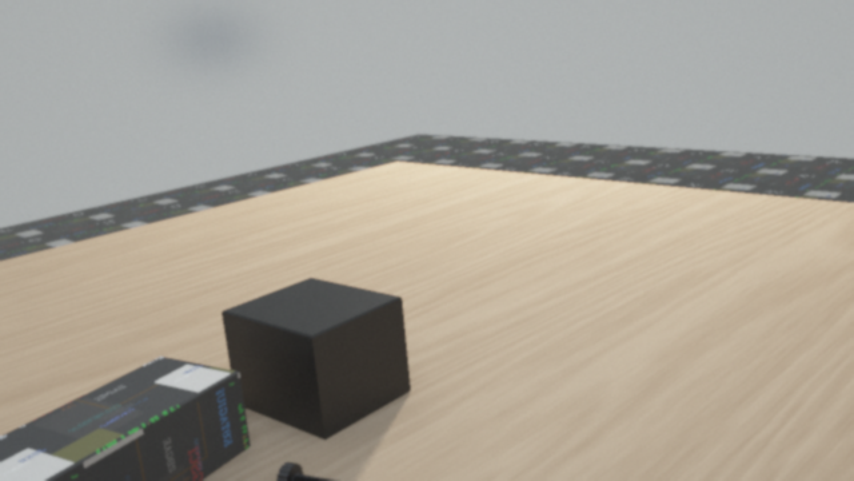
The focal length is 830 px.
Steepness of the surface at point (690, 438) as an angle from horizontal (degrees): 0 deg
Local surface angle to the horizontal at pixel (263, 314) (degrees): 1 deg
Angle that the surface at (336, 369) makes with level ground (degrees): 90 deg
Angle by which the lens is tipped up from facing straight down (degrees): 75 deg
